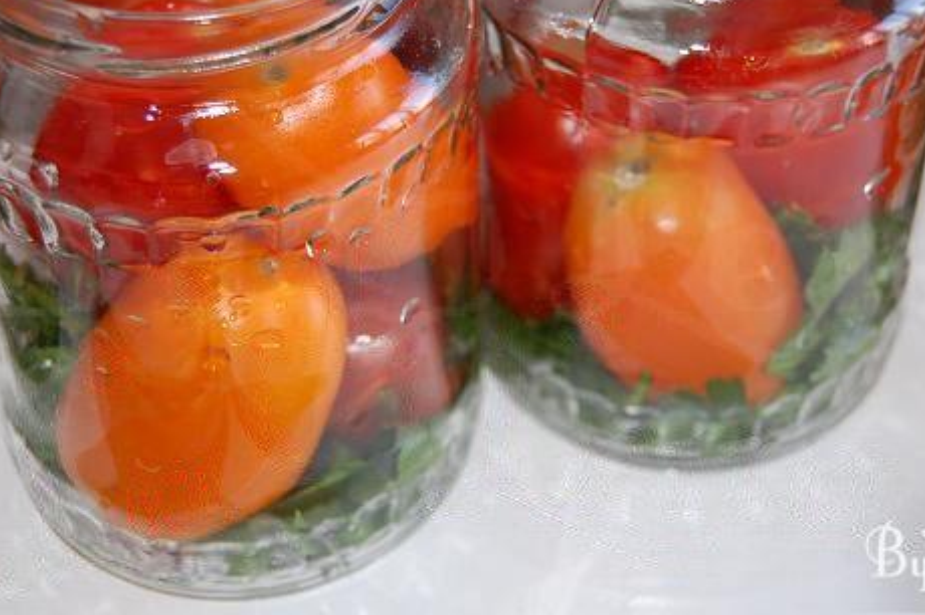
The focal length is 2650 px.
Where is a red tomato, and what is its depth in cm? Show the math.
Position in the image: (127, 157)
Edge pixels: (119, 262), (141, 7)
Size in the image = √((141 − 119)² + (262 − 7)²) = 256 px
Physical size ≈ 4.6 cm
Depth = focal length × physical size ÷ size in the image = 2650 × 4.6 ÷ 256 = 47.6 cm
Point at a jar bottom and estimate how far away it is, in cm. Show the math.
Position in the image: (272, 549)
Edge pixels: (71, 545), (441, 501)
Size in the image = √((441 − 71)² + (545 − 501)²) = 373 px
Physical size ≈ 7.5 cm
Depth = focal length × physical size ÷ size in the image = 2650 × 7.5 ÷ 373 = 53.3 cm
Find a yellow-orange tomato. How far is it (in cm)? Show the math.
Position in the image: (206, 388)
Edge pixels: (101, 505), (314, 264)
Size in the image = √((314 − 101)² + (505 − 264)²) = 322 px
Physical size ≈ 6.1 cm
Depth = focal length × physical size ÷ size in the image = 2650 × 6.1 ÷ 322 = 50.2 cm
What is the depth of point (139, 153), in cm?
47.6
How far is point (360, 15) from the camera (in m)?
0.48
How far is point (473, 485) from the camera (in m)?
0.56
